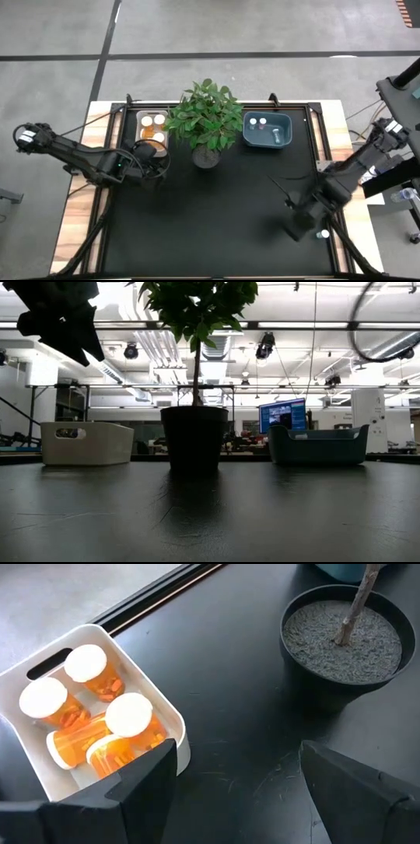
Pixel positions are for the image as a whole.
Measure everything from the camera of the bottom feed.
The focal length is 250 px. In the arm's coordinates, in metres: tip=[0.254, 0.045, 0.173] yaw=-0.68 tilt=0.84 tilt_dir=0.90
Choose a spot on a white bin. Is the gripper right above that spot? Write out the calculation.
White bin: pixel (13, 692)
Going straight down, the gripper lands at: (229, 804)
Offset right in the picture ≈ -0.243 m
Offset up in the picture ≈ 0.113 m
Picture right, in the arm's axes = (cos(yaw), sin(yaw)) = (cos(-0.68), sin(-0.68)) = (0.778, -0.629)
Picture up, in the arm's axes = (-sin(yaw), cos(yaw)) = (0.629, 0.778)
Move = offset right * picture right + offset up * picture up = -0.243 * (0.778, -0.629) + 0.113 * (0.629, 0.778) = (-0.118, 0.241) m
Target = tip + move = (0.254, 0.045) + (-0.118, 0.241) = (0.136, 0.286) m
Distance to move = sqrt((-0.118)^2 + 0.241^2) = 0.268 m
Lined up (within 0.02 m)? 0.268 >= 0.02, so no
